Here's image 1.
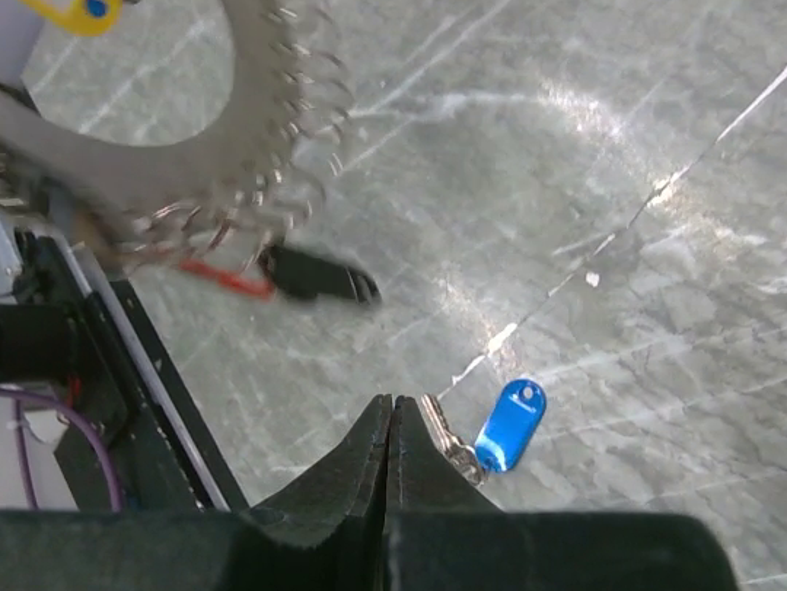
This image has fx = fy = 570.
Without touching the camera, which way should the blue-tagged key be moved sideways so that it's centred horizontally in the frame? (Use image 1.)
Left.

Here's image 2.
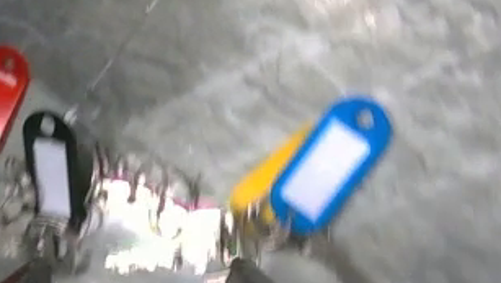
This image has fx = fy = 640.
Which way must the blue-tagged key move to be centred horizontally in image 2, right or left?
Left.

